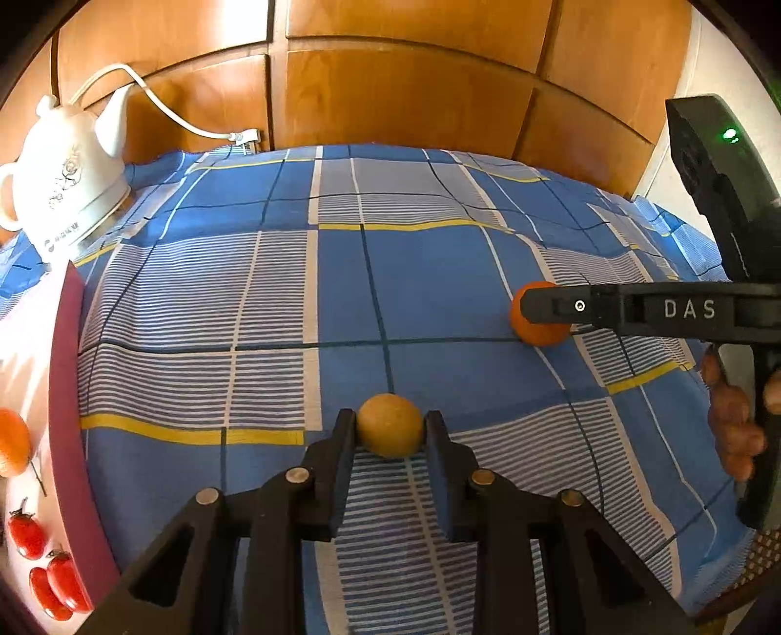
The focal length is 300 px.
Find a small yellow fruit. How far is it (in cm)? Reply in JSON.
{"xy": [389, 425], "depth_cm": 10.7}
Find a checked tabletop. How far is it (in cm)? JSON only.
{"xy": [440, 274], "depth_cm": 19.2}
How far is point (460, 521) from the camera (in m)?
0.063
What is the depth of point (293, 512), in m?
0.062
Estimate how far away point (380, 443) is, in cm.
10.7
